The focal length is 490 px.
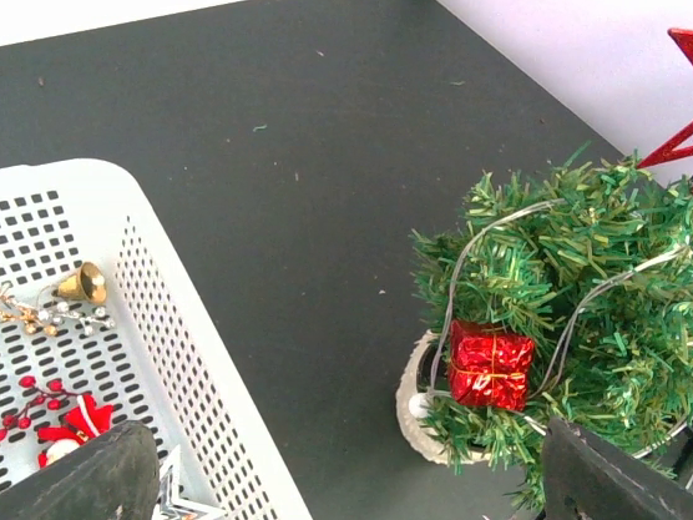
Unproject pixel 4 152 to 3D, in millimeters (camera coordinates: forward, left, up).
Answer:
(474, 331, 103)

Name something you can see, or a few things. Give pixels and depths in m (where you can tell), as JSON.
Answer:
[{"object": "silver wire", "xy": [451, 297]}, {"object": "red parcel", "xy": [490, 365], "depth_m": 0.225}, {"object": "gold bell", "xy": [84, 282], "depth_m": 0.392}, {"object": "white basket", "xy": [198, 388], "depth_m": 0.321}]

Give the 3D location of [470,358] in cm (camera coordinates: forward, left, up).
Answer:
(22.9, -5.9, -4.7)

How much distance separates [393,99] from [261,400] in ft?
1.494

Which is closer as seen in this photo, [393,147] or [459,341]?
[459,341]

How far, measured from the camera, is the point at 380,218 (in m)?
0.546

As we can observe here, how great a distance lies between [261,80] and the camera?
629mm

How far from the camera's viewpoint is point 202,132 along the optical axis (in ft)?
1.816

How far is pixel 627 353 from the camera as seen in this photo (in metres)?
0.213

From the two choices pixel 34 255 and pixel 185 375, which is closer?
pixel 185 375

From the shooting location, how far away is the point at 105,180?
362mm

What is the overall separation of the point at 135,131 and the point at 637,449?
1.729 feet

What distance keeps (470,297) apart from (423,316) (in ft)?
0.798

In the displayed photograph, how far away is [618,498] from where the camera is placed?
0.218 ft

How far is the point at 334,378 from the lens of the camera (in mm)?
426

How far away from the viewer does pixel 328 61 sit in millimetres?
688

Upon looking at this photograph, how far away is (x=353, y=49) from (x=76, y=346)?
1.809 feet

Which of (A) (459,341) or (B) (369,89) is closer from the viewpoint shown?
(A) (459,341)
